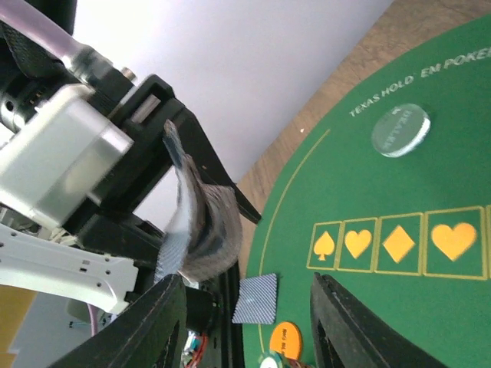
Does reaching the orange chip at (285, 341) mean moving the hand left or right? Right
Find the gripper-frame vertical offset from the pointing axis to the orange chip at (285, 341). Down by 8.9 in
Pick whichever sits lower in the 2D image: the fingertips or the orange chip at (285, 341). The orange chip at (285, 341)
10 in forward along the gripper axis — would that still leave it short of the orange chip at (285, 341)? No
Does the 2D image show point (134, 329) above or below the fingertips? Below
